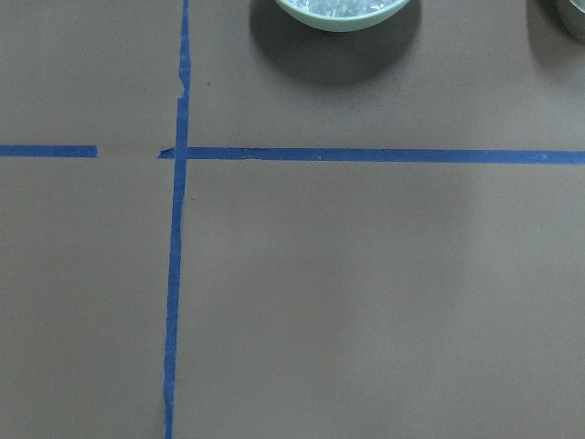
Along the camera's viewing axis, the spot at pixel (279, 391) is 330 mm out.
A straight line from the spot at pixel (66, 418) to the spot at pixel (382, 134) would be 343 mm long.
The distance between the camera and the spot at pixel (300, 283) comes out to 332 mm.
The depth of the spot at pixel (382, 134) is 331 mm.
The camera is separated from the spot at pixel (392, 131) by 331 mm.
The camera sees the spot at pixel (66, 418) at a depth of 344 mm.
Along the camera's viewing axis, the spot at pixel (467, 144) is 325 mm out.
